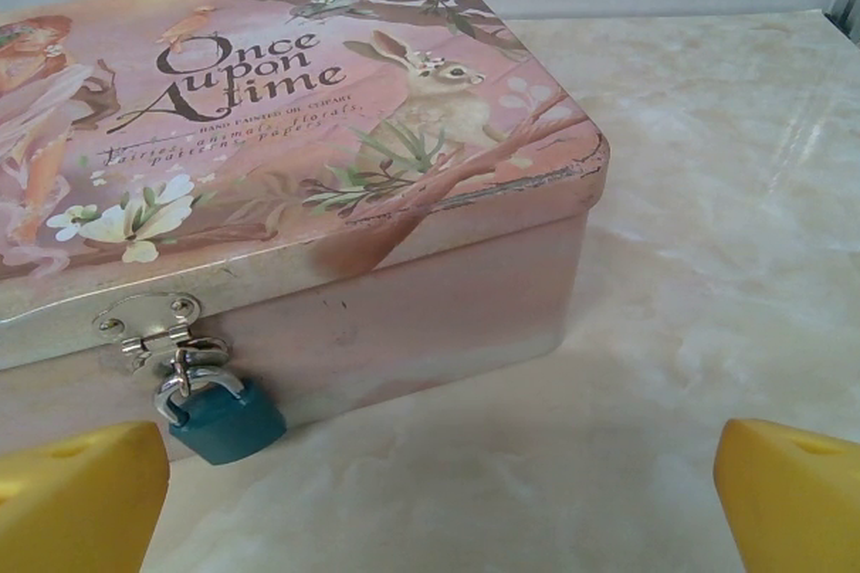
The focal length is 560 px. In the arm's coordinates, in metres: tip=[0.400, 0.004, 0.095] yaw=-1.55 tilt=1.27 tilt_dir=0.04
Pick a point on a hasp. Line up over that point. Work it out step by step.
Hasp: at (152, 321)
Spot straight below the gripper: below the image
Offset right in the image ≈ -0.068 m
Offset up in the image ≈ 0.037 m
Image right, in the arm's axes = (cos(yaw), sin(yaw)) = (cos(-1.55), sin(-1.55)) = (0.021, -1.000)
Image up, in the arm's axes = (-sin(yaw), cos(yaw)) = (1.000, 0.021)
Move = offset right × image right + offset up × image up = -0.068 × (0.021, -1.000) + 0.037 × (1.000, 0.021) = (0.036, 0.069) m
Goal = tip + move = (0.400, 0.004) + (0.036, 0.069) = (0.436, 0.073) m
Length of the move = √(0.036² + 0.069²) = 0.078 m
Already lined up (within 0.02 m)? 0.078 ≥ 0.02, so no
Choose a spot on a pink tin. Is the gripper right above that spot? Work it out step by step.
Pink tin: at (311, 135)
Spot straight below the gripper: below the image
Offset right in the image ≈ -0.036 m
Offset up in the image ≈ 0.092 m
Image right, in the arm's axes = (cos(yaw), sin(yaw)) = (cos(-1.55), sin(-1.55)) = (0.021, -1.000)
Image up, in the arm's axes = (-sin(yaw), cos(yaw)) = (1.000, 0.021)
Move = offset right × image right + offset up × image up = -0.036 × (0.021, -1.000) + 0.092 × (1.000, 0.021) = (0.091, 0.038) m
Goal = tip + move = (0.400, 0.004) + (0.091, 0.038) = (0.491, 0.042) m
Length of the move = √(0.091² + 0.038²) = 0.099 m
Lined up (within 0.02 m)? 0.099 ≥ 0.02, so no
